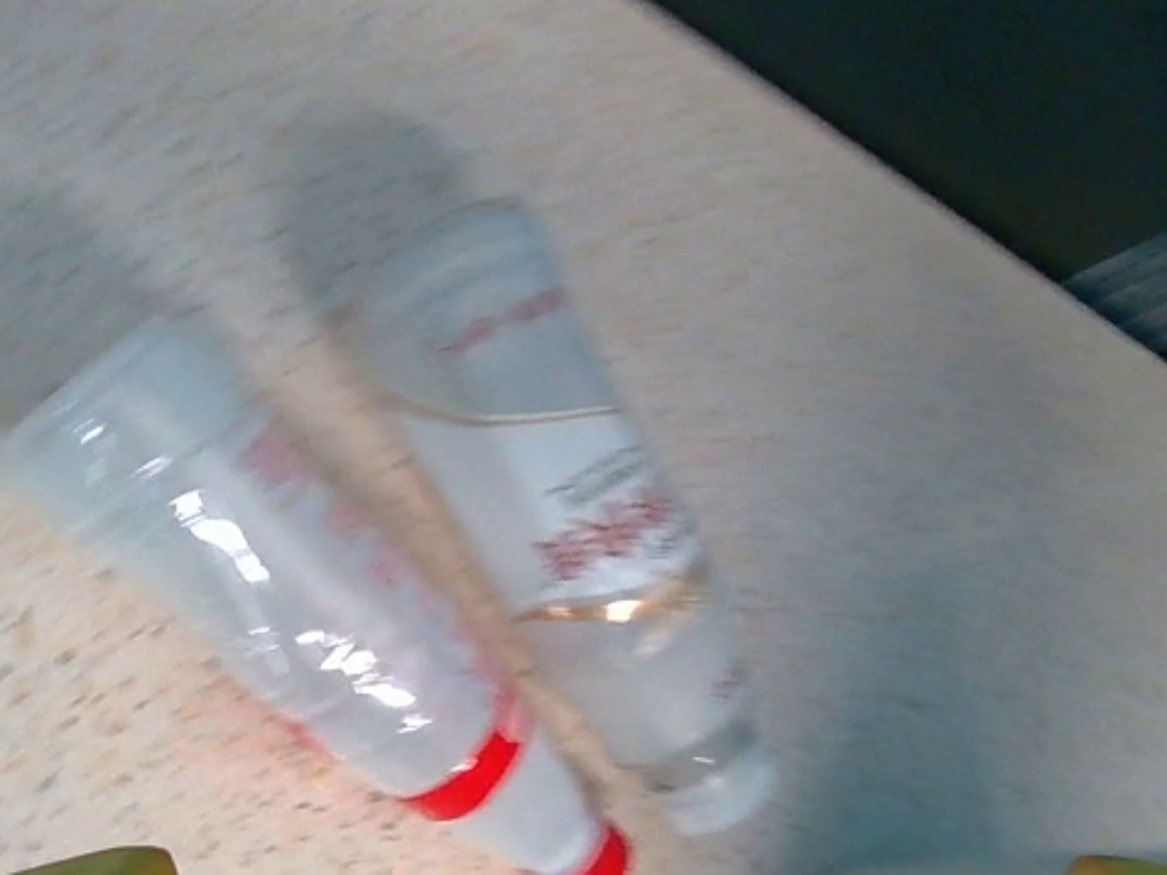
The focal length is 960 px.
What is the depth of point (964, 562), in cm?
47.8
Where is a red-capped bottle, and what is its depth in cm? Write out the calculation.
Pixel: (322, 611)
Edge pixels: (268, 705), (410, 563)
Apparent span = √((410 - 268)² + (705 - 563)²) = 201 px
Physical span ≈ 4.9 cm
Distance from the camera = focal length × physical span / apparent span = 960 × 4.9 / 201 = 23.4 cm
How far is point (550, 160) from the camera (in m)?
0.369
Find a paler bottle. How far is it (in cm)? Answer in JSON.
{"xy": [579, 545], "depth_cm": 26.7}
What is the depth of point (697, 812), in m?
0.296
